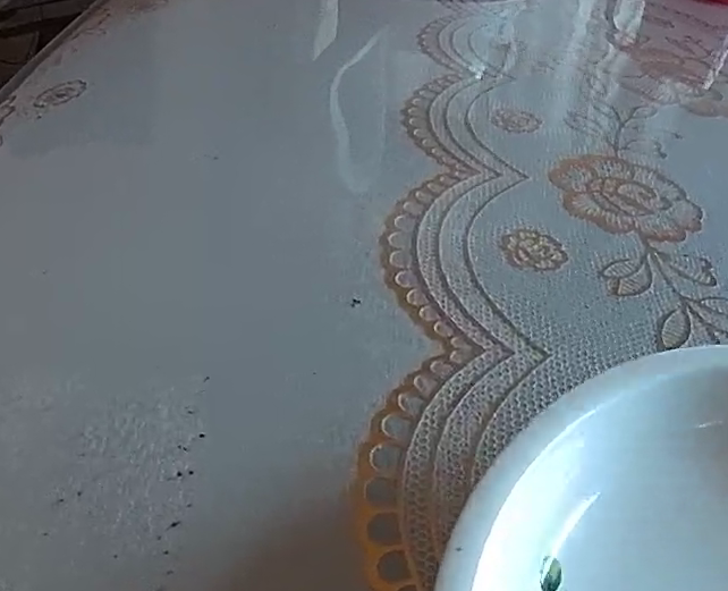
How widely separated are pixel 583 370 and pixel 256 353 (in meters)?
0.087

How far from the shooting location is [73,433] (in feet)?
0.538

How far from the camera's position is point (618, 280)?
0.686 ft

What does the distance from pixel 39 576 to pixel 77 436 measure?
38mm

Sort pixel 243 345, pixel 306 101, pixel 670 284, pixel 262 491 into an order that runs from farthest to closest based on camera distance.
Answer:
1. pixel 306 101
2. pixel 670 284
3. pixel 243 345
4. pixel 262 491

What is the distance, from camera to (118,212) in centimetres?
23.2

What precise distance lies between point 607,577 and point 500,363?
2.72 inches

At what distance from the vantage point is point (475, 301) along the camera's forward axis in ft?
0.650

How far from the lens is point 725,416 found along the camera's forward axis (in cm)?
13.6

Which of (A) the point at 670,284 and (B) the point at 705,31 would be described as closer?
(A) the point at 670,284

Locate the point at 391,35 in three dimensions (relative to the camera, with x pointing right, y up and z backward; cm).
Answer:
(0.7, 13.7, -34.9)

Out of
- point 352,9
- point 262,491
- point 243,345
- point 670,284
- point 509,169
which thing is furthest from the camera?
point 352,9

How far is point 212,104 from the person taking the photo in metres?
0.289

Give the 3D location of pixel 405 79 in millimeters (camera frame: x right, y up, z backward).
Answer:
(14, 99, -307)

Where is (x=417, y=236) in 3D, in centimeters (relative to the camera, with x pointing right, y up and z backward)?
(1.6, 1.9, -22.0)

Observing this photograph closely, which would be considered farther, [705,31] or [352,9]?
[705,31]

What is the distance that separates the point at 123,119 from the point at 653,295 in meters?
0.223

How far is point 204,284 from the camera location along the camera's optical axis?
203mm

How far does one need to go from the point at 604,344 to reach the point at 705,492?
2.41 inches

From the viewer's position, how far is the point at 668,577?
125 millimetres

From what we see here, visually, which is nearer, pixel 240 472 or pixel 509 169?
pixel 240 472

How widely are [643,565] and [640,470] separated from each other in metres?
0.020

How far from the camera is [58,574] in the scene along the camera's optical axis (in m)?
0.136
